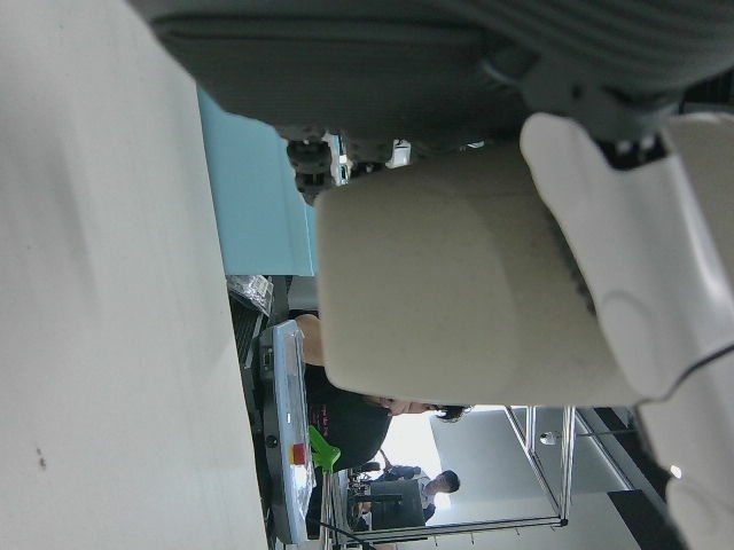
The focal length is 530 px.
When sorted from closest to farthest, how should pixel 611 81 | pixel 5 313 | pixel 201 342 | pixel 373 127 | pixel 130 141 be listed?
pixel 611 81, pixel 373 127, pixel 5 313, pixel 130 141, pixel 201 342

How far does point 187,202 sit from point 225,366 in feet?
0.54

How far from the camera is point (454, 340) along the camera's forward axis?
107 mm

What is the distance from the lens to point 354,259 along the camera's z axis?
112 mm

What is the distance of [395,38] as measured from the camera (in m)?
0.07

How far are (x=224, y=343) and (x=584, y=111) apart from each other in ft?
1.56

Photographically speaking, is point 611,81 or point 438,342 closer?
point 611,81

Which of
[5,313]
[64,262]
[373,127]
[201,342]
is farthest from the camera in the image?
[201,342]

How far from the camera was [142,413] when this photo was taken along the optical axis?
1.065 feet

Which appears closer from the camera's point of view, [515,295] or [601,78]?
[601,78]

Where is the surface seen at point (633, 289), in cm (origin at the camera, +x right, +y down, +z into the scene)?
(3.7, 0.2, 7.3)

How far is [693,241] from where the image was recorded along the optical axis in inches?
2.77

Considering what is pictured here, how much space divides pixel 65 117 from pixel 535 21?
0.27 m

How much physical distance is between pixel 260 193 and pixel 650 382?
0.46 metres

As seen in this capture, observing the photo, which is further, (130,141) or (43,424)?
(130,141)

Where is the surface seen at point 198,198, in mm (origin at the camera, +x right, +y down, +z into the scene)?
(-149, -65, 464)

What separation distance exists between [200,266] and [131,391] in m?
0.16

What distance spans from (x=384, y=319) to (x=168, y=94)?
36.4cm

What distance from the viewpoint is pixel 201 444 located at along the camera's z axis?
42.3cm

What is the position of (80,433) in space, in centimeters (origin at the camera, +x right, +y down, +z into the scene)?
(-14.0, 7.8, 25.7)

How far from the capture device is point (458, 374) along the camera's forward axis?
109 mm

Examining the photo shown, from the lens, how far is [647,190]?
0.233 ft

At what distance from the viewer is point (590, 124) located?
0.237ft
